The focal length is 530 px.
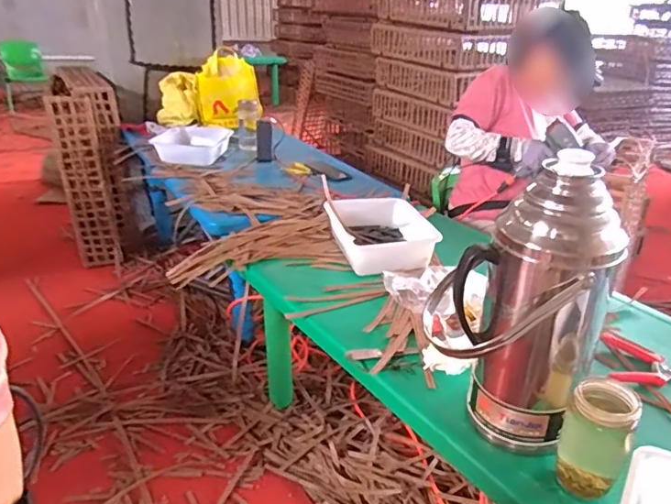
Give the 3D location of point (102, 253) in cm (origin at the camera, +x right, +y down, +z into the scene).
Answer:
(-90.1, 1.1, 219.4)

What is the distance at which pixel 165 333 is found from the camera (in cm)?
179.7

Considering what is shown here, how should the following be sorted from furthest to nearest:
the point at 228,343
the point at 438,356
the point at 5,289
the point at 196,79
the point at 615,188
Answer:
the point at 196,79, the point at 5,289, the point at 228,343, the point at 615,188, the point at 438,356

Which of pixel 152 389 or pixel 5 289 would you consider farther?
pixel 5 289

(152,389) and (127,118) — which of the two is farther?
(127,118)

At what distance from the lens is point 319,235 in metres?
1.289

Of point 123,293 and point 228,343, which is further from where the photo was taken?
point 123,293

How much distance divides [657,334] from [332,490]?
0.786m

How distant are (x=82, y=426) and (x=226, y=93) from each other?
54.19 inches

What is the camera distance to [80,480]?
1.245m

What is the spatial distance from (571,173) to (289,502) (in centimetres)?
97.2

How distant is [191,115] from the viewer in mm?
2238

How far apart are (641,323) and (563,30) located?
3.321 ft

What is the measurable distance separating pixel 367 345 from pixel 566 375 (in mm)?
364

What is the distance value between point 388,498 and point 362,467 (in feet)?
0.344

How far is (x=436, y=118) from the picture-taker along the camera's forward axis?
2766 mm

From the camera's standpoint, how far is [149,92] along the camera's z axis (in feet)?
7.315

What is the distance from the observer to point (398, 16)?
268.5cm

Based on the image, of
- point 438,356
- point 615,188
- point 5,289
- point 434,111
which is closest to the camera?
point 438,356

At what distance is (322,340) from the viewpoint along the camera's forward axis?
91.0 cm

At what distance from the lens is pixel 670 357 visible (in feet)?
2.845

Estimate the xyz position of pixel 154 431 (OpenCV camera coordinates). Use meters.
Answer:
(-0.458, 0.462, 1.393)

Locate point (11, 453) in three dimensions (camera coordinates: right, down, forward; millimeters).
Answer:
(-194, 123, 339)
